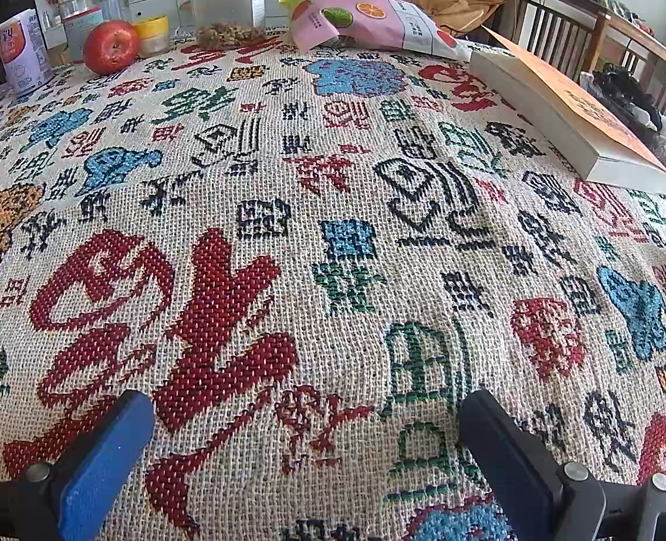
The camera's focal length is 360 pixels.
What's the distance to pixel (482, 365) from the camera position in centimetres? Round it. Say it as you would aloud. twelve centimetres
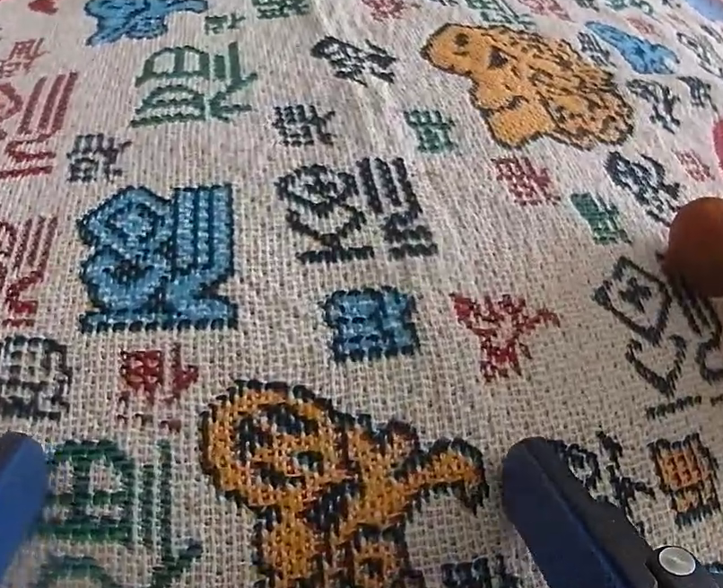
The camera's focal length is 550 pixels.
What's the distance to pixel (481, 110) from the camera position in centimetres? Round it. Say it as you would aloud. nineteen centimetres
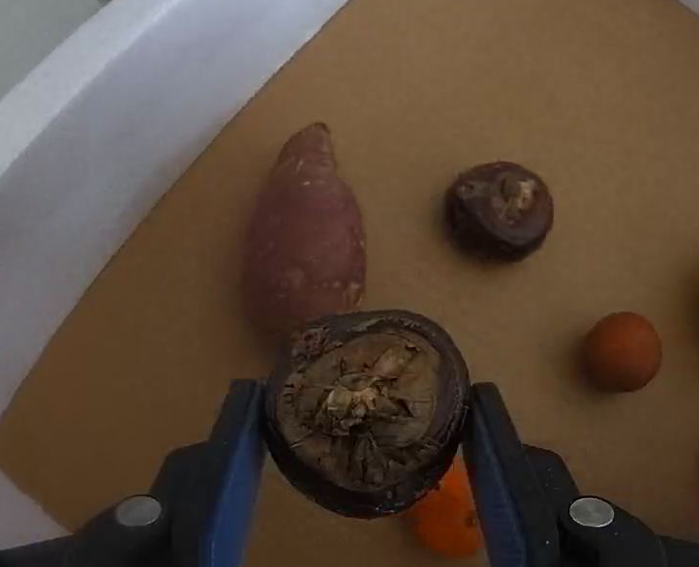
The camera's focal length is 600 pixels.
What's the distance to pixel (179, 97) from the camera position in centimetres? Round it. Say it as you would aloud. seventeen centimetres
